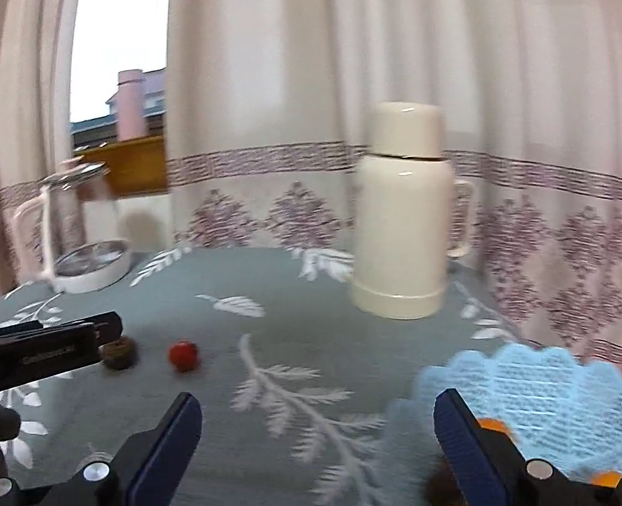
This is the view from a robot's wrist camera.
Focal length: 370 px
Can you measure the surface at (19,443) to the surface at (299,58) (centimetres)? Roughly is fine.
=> 66
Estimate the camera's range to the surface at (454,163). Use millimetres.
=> 642
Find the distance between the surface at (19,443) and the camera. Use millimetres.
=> 209
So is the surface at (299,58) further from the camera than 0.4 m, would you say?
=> Yep
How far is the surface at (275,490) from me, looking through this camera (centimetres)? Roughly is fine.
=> 20
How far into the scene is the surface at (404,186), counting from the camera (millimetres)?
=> 383
